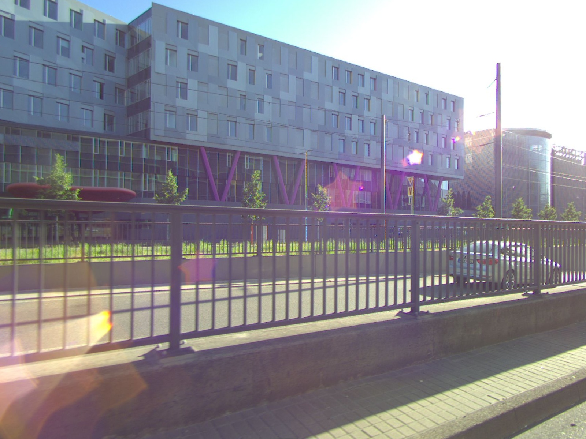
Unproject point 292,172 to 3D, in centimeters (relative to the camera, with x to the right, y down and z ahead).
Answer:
(-6, -698, 5527)

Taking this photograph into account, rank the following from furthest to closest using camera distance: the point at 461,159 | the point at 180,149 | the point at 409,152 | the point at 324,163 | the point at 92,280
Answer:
the point at 461,159 > the point at 409,152 > the point at 324,163 > the point at 180,149 > the point at 92,280

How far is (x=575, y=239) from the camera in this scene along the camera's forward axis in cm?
580

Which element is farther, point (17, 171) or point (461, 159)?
point (461, 159)

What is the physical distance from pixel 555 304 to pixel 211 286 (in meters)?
7.38

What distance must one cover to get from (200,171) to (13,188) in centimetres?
2008

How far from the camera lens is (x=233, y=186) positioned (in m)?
50.5

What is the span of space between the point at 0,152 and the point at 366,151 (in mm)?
49900

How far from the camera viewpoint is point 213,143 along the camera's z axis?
47.7 meters

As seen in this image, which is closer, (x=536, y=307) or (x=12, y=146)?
(x=536, y=307)

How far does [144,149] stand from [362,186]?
116 feet

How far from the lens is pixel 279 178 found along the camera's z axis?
53079 mm

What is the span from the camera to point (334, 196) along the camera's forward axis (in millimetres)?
65985

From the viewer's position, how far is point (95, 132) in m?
41.4

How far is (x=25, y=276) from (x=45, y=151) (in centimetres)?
3806

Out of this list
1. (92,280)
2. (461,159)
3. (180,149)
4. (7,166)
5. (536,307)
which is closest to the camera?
(536,307)

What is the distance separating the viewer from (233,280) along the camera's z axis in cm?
1019

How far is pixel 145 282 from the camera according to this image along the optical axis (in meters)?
9.52

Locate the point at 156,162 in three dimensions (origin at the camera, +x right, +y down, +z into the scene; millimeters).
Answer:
(-16977, -6811, 44758)

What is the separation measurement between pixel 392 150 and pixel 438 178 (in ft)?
45.3

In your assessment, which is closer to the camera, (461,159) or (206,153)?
(206,153)

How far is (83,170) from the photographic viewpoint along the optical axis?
45002mm

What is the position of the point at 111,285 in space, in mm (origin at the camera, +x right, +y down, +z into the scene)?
(-4558, 1591, 9015)
